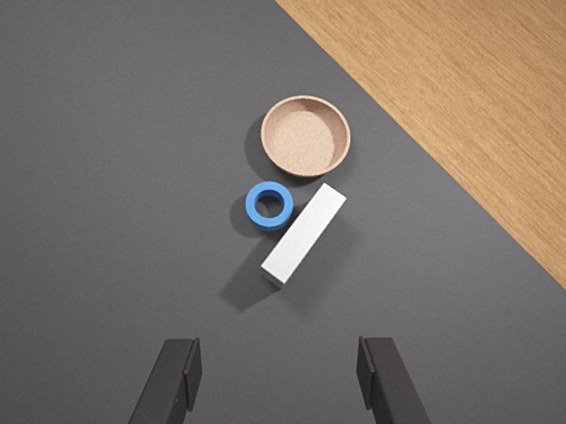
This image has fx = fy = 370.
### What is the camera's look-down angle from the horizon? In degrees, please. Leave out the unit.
72

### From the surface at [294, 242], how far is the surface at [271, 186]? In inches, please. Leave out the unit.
3

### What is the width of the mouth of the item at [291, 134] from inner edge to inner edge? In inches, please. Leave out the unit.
4

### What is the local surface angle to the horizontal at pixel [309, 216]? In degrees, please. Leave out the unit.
0

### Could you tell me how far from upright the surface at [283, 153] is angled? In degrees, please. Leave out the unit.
90

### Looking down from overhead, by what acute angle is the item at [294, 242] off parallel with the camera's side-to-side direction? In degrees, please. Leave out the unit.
54

